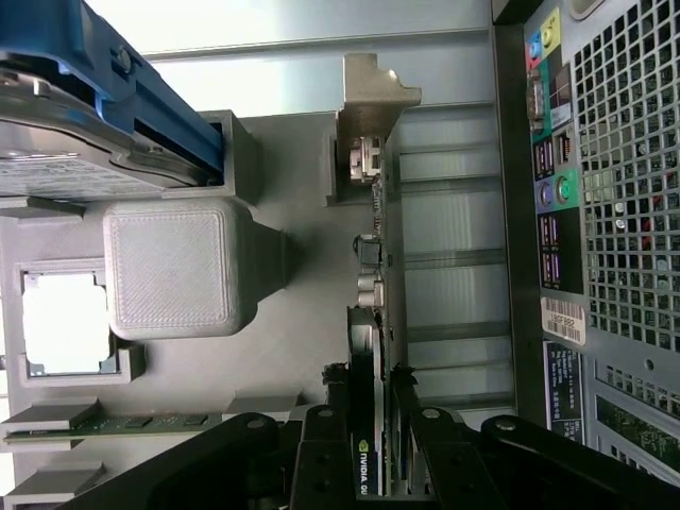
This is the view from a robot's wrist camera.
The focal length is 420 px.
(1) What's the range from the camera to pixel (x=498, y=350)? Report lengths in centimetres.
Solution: Roughly 22.7 centimetres.
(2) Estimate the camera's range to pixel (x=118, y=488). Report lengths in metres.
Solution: Pixel (x=118, y=488) sits about 0.077 metres away.
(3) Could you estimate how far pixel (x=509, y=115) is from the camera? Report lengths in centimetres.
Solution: Looks like 20.7 centimetres.
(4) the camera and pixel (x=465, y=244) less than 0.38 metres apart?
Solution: Yep.
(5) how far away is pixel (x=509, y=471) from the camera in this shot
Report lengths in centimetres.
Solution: Roughly 9.6 centimetres.
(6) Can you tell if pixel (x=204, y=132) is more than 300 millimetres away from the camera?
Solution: Nope.
